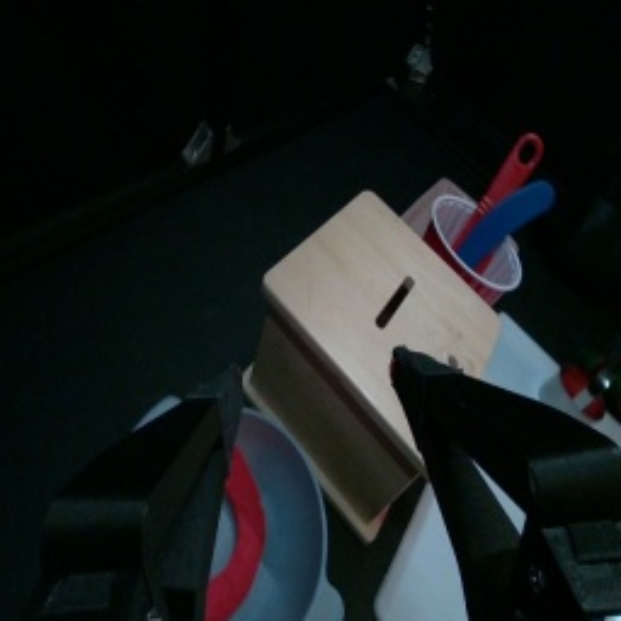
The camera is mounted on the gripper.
depth of pixel (474, 539)
Give it in m. Round it. Answer in JSON.
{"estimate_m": 0.10}
depth of pixel (498, 527)
Give it in m. Round it. Answer in JSON.
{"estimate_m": 0.10}
depth of pixel (88, 238)
Give it in m. Round it. Answer in JSON.
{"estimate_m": 0.39}
depth of pixel (151, 280)
Give it in m. Round it. Answer in JSON.
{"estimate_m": 0.38}
